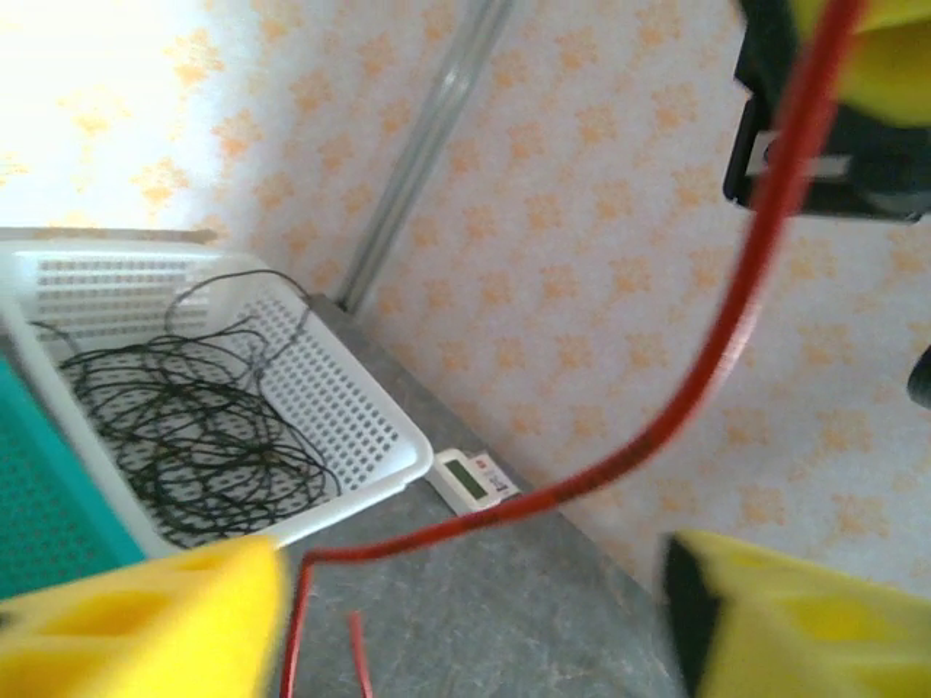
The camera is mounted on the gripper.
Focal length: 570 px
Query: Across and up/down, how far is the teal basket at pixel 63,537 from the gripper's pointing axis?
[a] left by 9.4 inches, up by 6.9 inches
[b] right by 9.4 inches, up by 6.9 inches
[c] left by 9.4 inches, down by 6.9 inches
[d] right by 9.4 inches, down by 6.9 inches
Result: c
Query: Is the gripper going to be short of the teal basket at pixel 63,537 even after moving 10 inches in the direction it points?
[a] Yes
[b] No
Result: b
